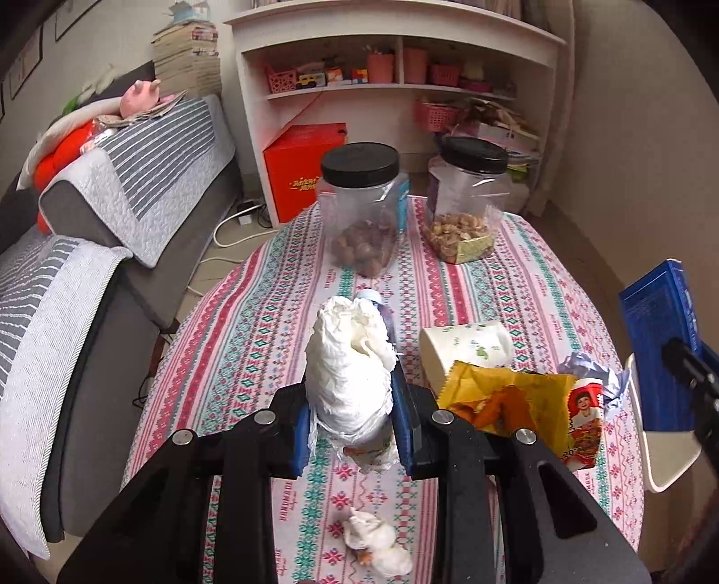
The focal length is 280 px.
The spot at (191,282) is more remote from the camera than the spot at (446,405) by five hundred fifty-two millimetres.
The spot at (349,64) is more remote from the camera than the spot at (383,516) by five hundred seventy-three millimetres.
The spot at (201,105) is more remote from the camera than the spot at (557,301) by three hundred twenty-seven millimetres.
